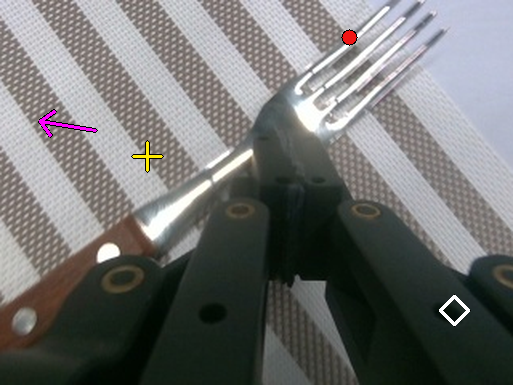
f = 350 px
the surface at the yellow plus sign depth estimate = 10.9 cm
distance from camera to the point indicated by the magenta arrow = 11.0 cm
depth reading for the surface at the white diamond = 5.4 cm
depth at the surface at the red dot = 11.9 cm
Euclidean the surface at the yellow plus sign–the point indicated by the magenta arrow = 3.6 cm
